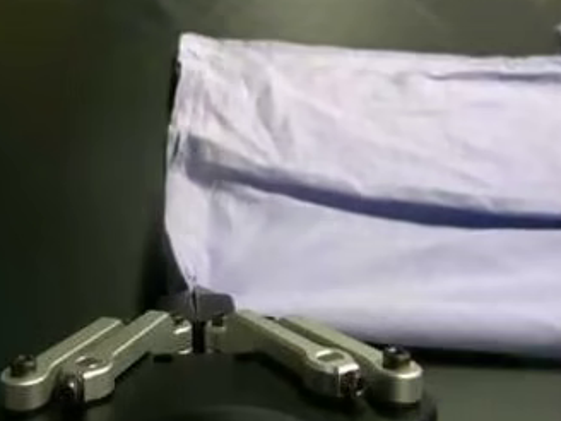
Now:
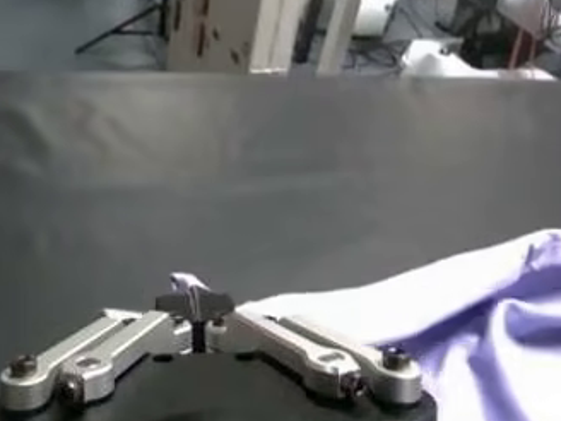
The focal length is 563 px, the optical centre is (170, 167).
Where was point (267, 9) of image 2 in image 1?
out of view
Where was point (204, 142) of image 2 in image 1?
[316, 24]
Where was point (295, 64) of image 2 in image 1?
hidden
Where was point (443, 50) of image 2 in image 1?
out of view
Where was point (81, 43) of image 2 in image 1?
hidden
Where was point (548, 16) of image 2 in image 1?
out of view
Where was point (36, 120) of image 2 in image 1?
[166, 3]
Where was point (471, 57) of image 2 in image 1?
out of view
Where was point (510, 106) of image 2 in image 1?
out of view
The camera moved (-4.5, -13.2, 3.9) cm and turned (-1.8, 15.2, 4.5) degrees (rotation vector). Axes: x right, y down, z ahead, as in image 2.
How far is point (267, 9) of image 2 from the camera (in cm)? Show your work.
Same point in image 1: out of view, so can't triangulate
Depth ~ 132.4 cm
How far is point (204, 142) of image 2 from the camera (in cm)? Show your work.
Same point in image 1: (316, 24)
Lens distortion: small
Without the rotation = (316, 24) rotated by (1.8, -15.2, -4.5) degrees = (152, 4)
Shift in y = 4 - 142 = -138 px
Pixels from centre = 4 - 167 = -163 px
Depth = (focal length * move down - pixels from centre * move ahead) / shift = (563 * (-13.2) - (-163) * 3.9) / (-138) = (-7431.6 - (-635.7)) / (-138) = -6795.9 / (-138) = 49.2 cm
